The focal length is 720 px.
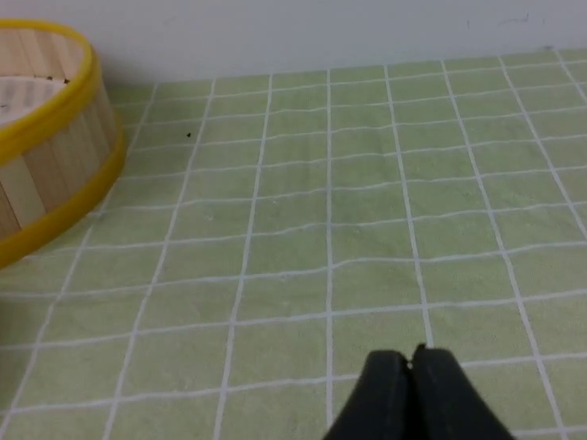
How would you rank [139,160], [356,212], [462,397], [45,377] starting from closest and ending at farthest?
1. [462,397]
2. [45,377]
3. [356,212]
4. [139,160]

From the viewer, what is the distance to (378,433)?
0.285 feet

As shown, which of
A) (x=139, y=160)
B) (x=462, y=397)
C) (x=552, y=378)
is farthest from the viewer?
(x=139, y=160)

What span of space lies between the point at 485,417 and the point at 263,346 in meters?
0.261

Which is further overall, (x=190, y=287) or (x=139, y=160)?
(x=139, y=160)

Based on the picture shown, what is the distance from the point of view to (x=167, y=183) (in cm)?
48.2

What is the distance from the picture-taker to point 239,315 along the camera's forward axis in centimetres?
36.6

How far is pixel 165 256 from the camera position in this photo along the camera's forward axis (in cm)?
41.7

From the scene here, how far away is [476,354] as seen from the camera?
0.318 metres

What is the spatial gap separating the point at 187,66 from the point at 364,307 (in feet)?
1.100

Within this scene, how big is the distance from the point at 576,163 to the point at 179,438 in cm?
28.1

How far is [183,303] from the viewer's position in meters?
0.381

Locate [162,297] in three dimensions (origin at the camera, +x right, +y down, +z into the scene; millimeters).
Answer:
(-67, 40, 388)

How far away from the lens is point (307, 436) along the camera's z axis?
0.981 feet

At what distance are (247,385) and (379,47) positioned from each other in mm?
353

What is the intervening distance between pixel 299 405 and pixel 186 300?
0.321ft

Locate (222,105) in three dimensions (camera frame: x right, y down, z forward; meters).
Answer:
(-0.054, -0.088, 0.571)

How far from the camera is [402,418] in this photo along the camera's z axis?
9.1 centimetres

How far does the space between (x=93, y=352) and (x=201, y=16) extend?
0.321 metres

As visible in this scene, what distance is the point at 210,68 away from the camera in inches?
24.23

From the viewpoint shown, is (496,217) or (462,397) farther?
(496,217)

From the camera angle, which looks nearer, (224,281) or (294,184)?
(224,281)

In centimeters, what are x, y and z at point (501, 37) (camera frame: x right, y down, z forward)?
(16.9, -14.9, 57.8)
